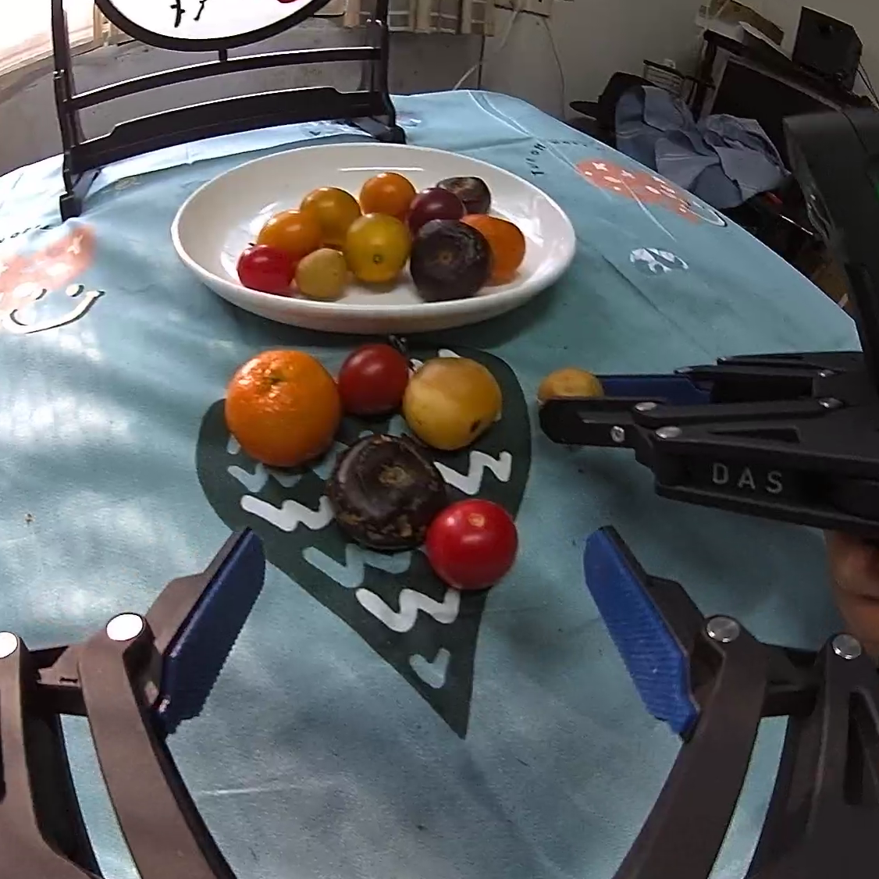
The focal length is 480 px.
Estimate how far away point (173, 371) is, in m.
0.210
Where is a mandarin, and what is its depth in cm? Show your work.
Position in the image: (283, 408)
Edge pixels: (247, 362), (321, 455)
Span in pixels = sqrt((321 - 247)^2 + (455 - 362)^2) = 119 px
Real span ≈ 4.5 cm
Depth = focal length * real span / span in pixels = 480 * 4.5 / 119 = 18.2 cm
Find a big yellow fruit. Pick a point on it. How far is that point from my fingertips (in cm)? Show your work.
Where the fingertips would meet: pixel (422, 526), depth ≈ 13.1 cm
Big yellow fruit: pixel (450, 403), depth ≈ 18.3 cm
Ahead = object depth - fingertip depth = 18.3 - 13.1 = 5.2 cm
Right of the fingertips ≈ 1.1 cm
Down from the fingertips ≈ -3.4 cm
Distance = sqrt(ahead^2 + right^2 + down^2) = sqrt(5.2^2 + 1.1^2 + (-3.4)^2) = 6.3 cm
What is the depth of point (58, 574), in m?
0.137
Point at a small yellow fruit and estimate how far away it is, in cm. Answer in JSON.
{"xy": [571, 382], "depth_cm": 18.6}
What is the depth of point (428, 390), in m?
0.185
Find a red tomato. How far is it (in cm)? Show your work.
Position in the image: (372, 379)
Edge pixels: (371, 343), (376, 415)
Span in pixels = sqrt((376 - 371)^2 + (415 - 343)^2) = 72 px
Real span ≈ 3.0 cm
Depth = focal length * real span / span in pixels = 480 * 3.0 / 72 = 20.0 cm
